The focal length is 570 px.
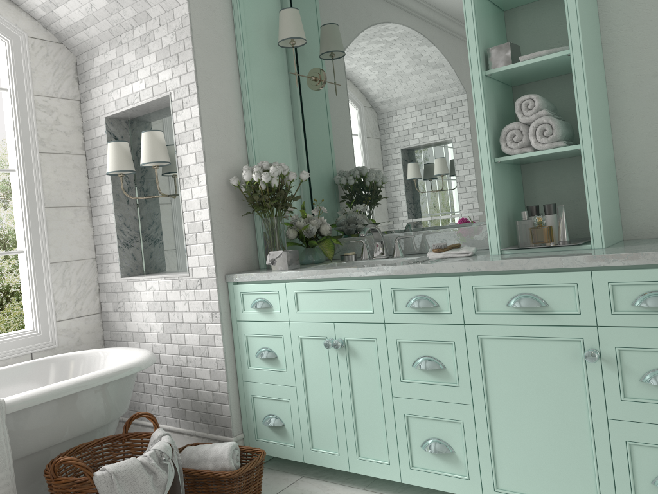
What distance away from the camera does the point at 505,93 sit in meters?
2.92

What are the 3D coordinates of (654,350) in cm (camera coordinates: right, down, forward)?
(117, 46, 205)

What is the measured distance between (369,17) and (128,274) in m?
2.31

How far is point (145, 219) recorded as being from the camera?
3941mm

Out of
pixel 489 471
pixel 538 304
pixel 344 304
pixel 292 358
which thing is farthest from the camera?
pixel 292 358

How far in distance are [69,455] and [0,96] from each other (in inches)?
301

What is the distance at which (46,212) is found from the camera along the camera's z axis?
3751 millimetres

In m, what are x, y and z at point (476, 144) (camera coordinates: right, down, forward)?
(0.81, -0.43, 3.14)

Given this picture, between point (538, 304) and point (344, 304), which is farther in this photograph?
point (344, 304)

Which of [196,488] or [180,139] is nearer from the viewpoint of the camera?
[196,488]

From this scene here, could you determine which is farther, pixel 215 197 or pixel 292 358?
pixel 215 197

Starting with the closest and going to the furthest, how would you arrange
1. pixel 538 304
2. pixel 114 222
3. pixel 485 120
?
pixel 538 304, pixel 485 120, pixel 114 222

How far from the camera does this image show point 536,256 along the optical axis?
2.33 meters

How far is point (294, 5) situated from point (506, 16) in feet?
4.87

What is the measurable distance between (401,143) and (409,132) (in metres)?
0.08

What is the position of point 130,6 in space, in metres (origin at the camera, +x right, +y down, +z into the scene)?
(-1.21, -1.32, 3.47)

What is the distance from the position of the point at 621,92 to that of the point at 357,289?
1.57m

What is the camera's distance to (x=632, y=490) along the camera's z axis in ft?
6.94

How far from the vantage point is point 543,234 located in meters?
13.0

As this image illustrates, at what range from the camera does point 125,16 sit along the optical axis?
355 centimetres

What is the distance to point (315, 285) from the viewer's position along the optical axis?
295cm

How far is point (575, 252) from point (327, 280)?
3.95 feet

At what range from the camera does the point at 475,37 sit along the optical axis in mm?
2673
